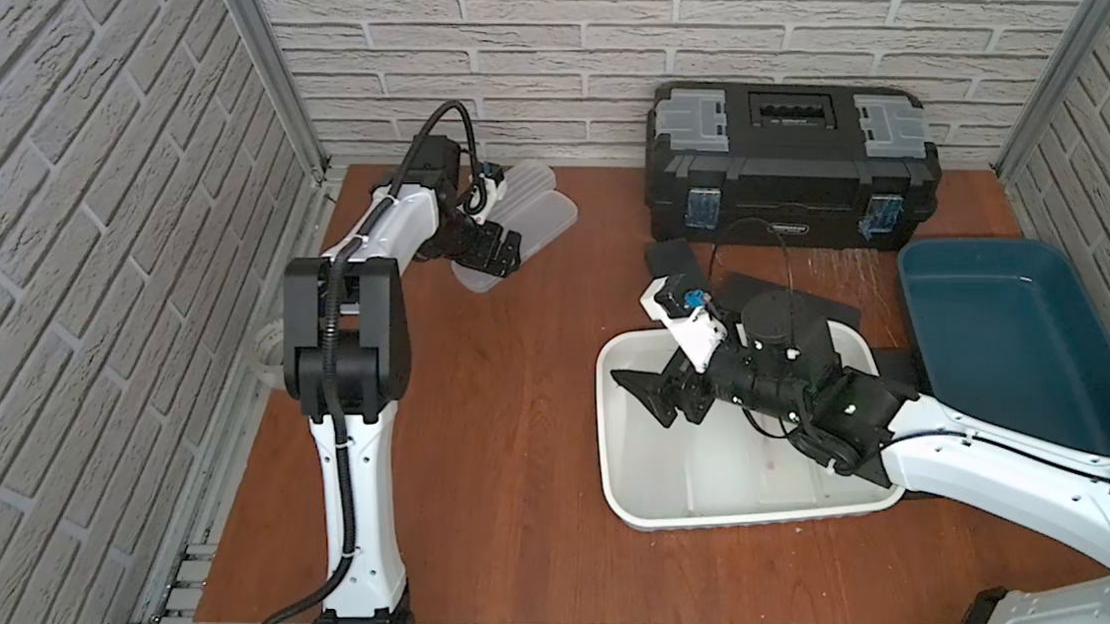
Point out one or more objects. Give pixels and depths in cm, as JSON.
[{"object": "black plastic toolbox", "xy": [746, 163], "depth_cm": 99.6}, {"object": "teal plastic storage tray", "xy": [1021, 344], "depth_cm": 105.0}]
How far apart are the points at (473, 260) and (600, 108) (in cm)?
36.8
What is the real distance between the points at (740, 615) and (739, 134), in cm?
61.0
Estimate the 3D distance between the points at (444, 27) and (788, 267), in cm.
63.0
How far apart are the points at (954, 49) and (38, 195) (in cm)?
115.9
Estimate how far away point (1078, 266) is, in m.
1.091
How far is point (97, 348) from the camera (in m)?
0.758
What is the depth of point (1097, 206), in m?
1.042
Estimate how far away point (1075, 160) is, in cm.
110.0
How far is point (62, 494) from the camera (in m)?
0.714
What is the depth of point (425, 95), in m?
1.176
